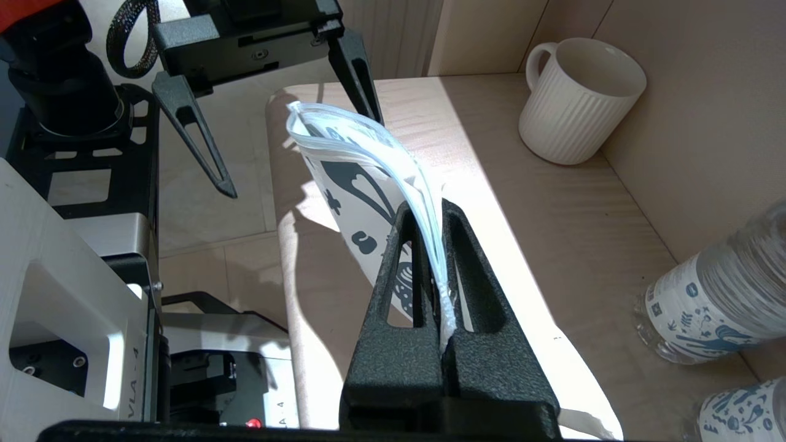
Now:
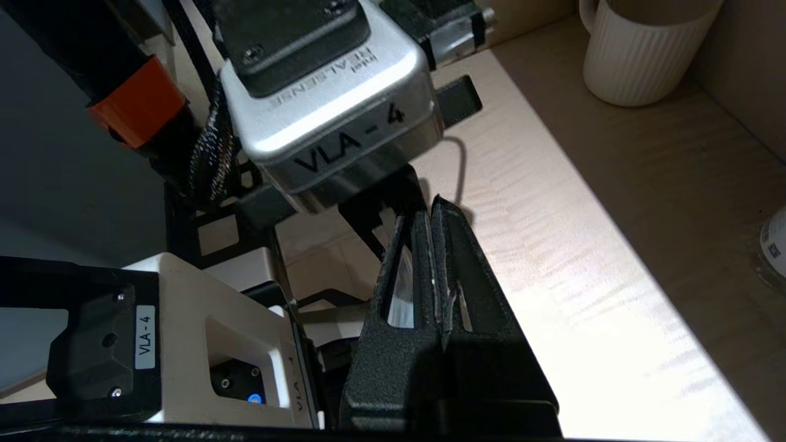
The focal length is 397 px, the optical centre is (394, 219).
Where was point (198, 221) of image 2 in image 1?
[56, 165]
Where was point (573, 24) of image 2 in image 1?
[517, 80]
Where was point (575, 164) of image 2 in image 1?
[499, 200]
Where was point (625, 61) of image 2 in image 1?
[560, 117]
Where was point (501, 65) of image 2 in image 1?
[447, 94]
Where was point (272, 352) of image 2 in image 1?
[114, 337]
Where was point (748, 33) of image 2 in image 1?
[655, 124]
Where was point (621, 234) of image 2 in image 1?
[531, 273]
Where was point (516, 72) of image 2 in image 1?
[459, 104]
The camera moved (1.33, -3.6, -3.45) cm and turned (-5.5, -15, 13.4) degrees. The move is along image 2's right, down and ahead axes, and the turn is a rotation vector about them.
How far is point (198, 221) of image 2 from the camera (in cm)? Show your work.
In image 1: (56, 165)
Lens distortion: small
With the camera's turn undone = (56, 165) rotated by (5.5, 15, -13.4) degrees = (196, 195)
Disparity in y = 195 − 221 = -26 px
Pixels from centre = 195 − 219 = -24 px
Depth = (focal length × move down − pixels from centre × move ahead) ÷ disparity = (397 × (-3.6) − (-24) × (-3.45)) ÷ (-26) = (-1429.2 − 82.8) ÷ (-26) = -1512 ÷ (-26) = 58.2 cm
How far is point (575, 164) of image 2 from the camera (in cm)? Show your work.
In image 1: (499, 200)
Lens distortion: small
With the camera's turn undone = (499, 200) rotated by (5.5, 15, -13.4) degrees = (609, 117)
Disparity in y = 117 − 164 = -47 px
Pixels from centre = 117 − 219 = -102 px
Depth = (focal length × move down − pixels from centre × move ahead) ÷ disparity = (397 × (-3.6) − (-102) × (-3.45)) ÷ (-47) = (-1429.2 − 351.9) ÷ (-47) = -1781.1 ÷ (-47) = 37.9 cm
